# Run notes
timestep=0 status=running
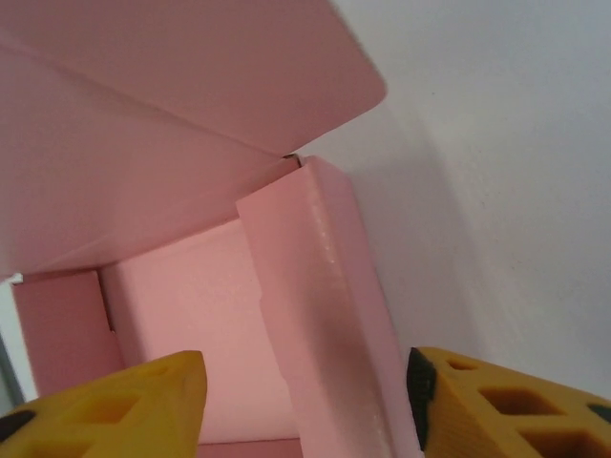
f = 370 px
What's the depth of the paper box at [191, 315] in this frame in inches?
6.8 inches

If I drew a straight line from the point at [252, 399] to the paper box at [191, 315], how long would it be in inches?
1.8 inches

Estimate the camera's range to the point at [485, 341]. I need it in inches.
4.8 inches

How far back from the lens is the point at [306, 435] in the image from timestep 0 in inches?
4.4 inches

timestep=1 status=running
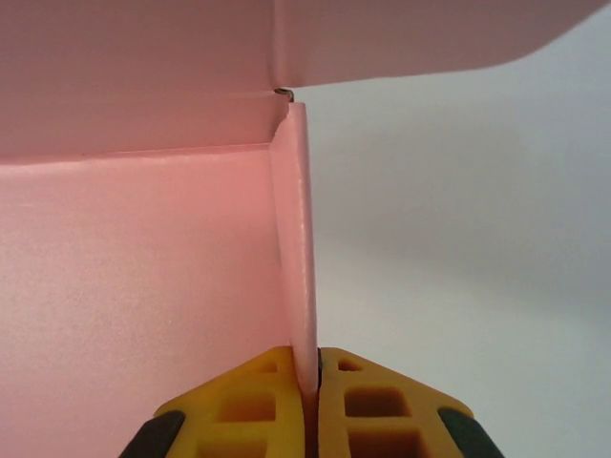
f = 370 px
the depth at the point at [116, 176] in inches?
5.9 inches

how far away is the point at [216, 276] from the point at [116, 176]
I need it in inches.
2.2 inches

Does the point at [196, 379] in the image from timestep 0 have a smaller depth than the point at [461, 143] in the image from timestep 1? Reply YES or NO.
YES

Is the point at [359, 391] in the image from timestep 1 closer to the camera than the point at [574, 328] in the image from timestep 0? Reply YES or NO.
YES

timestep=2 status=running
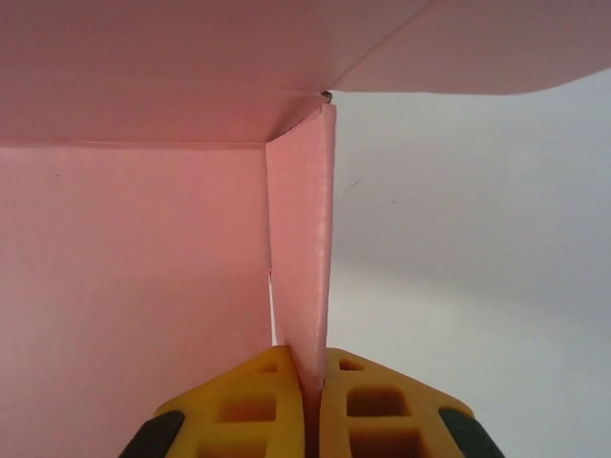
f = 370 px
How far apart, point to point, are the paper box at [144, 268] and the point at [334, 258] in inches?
7.8 inches

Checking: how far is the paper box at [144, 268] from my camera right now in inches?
5.3 inches

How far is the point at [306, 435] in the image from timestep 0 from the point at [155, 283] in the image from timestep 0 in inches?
4.2 inches

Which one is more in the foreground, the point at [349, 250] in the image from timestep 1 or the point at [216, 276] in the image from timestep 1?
the point at [216, 276] in the image from timestep 1

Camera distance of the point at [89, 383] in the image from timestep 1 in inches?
5.7 inches

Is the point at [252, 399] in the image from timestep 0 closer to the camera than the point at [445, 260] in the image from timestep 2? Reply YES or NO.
YES

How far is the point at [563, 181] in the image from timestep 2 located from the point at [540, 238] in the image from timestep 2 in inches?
2.3 inches

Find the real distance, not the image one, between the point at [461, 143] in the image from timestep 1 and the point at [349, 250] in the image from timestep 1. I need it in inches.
5.2 inches

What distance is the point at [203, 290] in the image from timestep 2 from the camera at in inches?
5.5 inches

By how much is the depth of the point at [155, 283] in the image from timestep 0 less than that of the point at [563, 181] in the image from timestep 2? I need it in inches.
4.9 inches

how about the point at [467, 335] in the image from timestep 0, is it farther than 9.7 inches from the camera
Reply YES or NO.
NO

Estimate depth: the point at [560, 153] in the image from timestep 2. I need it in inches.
12.4 inches

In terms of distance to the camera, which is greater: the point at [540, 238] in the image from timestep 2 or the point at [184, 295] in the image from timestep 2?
the point at [540, 238] in the image from timestep 2

